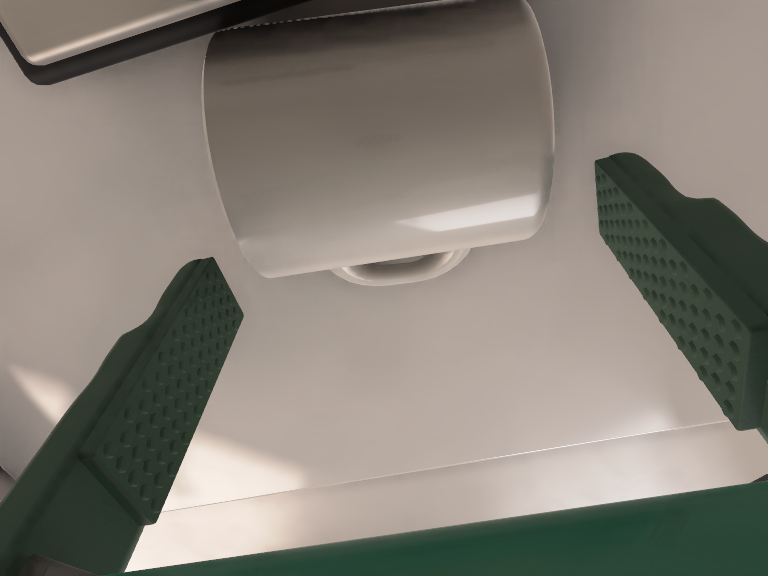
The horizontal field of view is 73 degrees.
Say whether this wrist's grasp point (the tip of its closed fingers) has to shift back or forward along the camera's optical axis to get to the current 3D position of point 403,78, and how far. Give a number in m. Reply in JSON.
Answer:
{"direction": "back", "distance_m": 0.035}

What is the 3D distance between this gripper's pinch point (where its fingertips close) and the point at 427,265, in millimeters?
45

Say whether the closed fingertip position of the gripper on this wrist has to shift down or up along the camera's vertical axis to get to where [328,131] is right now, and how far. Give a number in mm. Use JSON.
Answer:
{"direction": "up", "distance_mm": 22}

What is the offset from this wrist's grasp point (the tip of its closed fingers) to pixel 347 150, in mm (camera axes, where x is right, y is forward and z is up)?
(-13, -33, 18)

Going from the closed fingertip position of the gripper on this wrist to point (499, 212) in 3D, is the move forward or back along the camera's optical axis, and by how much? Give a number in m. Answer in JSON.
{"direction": "back", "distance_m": 0.024}

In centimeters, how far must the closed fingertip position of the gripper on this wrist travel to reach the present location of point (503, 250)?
5.6

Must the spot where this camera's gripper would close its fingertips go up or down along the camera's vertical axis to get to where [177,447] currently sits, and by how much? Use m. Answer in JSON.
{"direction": "down", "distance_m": 0.046}

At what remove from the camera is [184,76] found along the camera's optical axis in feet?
0.512

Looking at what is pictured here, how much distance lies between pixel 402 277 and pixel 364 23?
93 millimetres

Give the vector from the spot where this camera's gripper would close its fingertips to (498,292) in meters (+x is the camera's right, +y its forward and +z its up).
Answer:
(0.038, 0.052, -0.013)

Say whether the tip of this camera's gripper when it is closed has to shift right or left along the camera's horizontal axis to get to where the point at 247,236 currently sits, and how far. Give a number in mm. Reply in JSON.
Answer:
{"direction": "left", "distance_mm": 37}

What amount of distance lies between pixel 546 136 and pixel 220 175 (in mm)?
71

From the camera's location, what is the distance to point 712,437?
0.252 m

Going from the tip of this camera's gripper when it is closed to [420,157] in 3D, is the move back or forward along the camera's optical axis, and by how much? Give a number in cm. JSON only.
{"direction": "back", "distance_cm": 3.3}

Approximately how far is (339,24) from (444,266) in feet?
0.300

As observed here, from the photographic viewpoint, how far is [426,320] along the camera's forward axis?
0.206m

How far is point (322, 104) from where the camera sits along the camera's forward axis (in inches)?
4.38

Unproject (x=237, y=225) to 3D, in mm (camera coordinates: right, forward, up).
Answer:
(-34, 120, 14)

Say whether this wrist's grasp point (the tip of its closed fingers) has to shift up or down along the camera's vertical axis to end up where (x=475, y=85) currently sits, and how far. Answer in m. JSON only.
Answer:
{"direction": "up", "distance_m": 0.031}

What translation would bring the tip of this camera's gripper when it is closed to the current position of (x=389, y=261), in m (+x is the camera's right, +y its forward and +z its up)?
(-0.003, 0.045, -0.002)
